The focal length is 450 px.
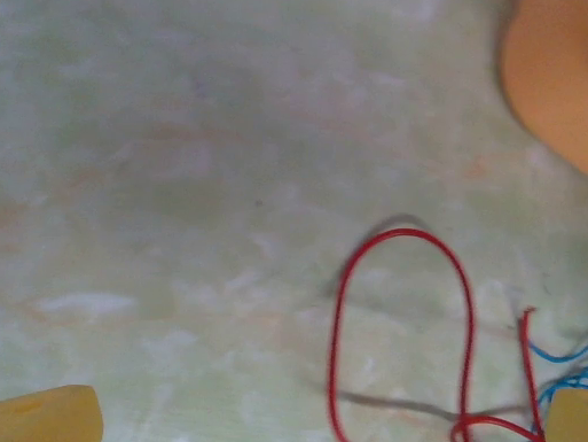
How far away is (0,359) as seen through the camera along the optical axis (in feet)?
0.484

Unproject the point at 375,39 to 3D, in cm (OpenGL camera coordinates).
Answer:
(3.6, 8.0, -20.1)

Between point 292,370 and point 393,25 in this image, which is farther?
point 393,25

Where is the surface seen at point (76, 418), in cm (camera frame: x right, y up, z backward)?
(-4.2, -3.8, -8.7)

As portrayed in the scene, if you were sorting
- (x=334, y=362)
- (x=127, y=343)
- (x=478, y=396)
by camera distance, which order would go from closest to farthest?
(x=127, y=343) → (x=334, y=362) → (x=478, y=396)

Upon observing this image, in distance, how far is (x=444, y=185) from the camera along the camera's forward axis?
207 millimetres

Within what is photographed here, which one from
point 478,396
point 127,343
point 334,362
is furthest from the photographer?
point 478,396

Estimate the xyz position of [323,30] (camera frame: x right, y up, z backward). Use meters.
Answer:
(0.013, 0.081, -0.194)

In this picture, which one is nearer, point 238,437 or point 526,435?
point 238,437

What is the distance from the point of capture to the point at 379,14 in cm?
20.3

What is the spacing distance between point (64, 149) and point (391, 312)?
141mm

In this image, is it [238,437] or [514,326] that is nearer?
[238,437]

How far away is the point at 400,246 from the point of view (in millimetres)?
197

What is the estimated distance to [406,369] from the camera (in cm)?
19.3

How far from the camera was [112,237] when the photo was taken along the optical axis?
0.529 ft

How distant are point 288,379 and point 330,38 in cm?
14.3

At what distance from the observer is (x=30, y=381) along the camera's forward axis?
0.490 feet

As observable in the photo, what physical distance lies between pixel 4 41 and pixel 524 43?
0.671 feet

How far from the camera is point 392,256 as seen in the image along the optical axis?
0.195m

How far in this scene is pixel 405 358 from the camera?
7.59 inches

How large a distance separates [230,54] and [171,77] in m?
0.025

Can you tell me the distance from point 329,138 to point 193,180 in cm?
5.9

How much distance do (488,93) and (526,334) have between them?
0.394ft
